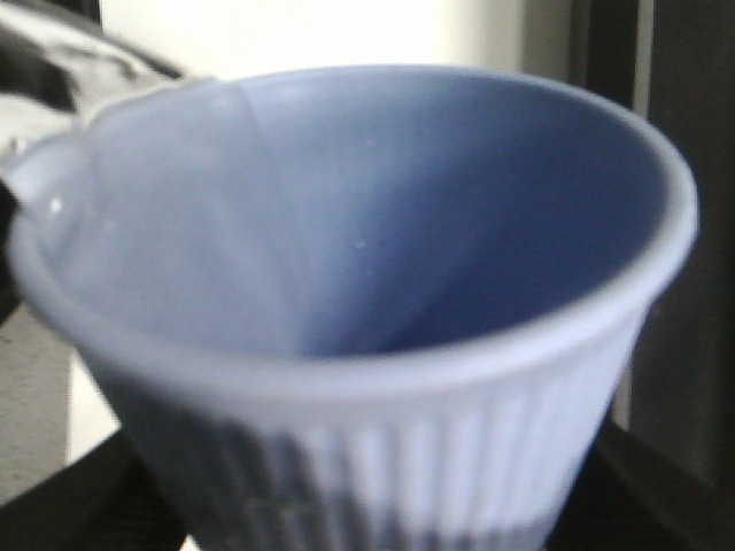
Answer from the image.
### Say how far point (x=206, y=274) is from point (x=187, y=506).
a) 3 cm
b) 5 cm
c) 1 cm
d) 2 cm
b

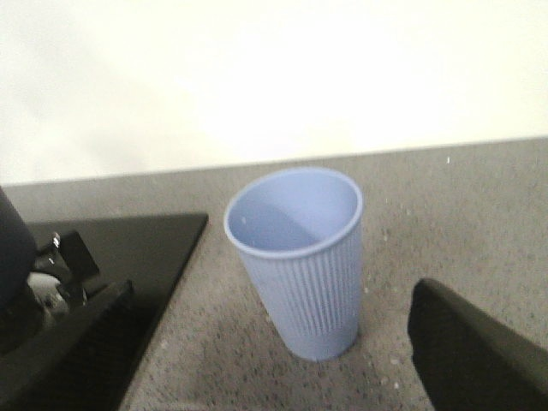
### Say how far point (x=40, y=167) is from point (x=146, y=390).
a) 10 cm
b) 20 cm
c) 86 cm
d) 42 cm
d

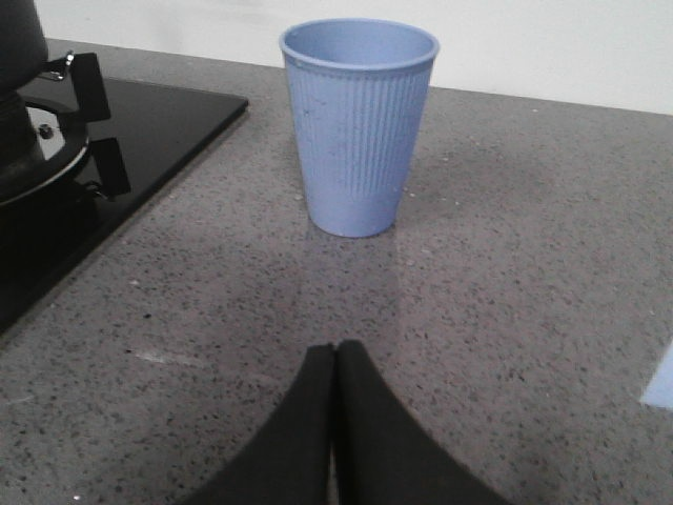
### Say how far point (x=206, y=335) is from point (x=244, y=241).
a) 7 cm
b) 11 cm
a

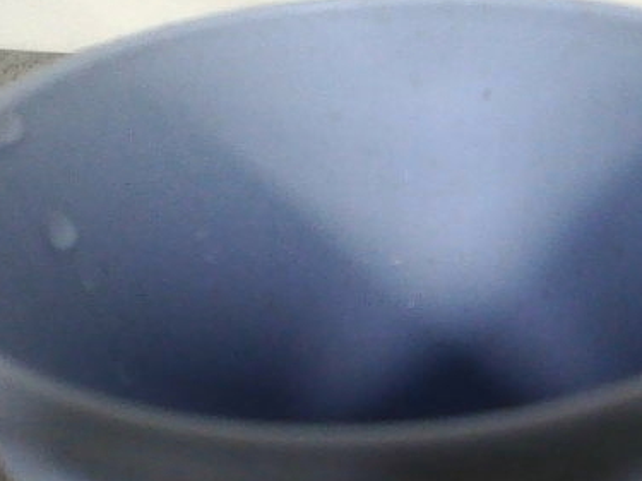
### Say how far point (x=416, y=77) is from point (x=600, y=271).
a) 4 cm
b) 8 cm
a

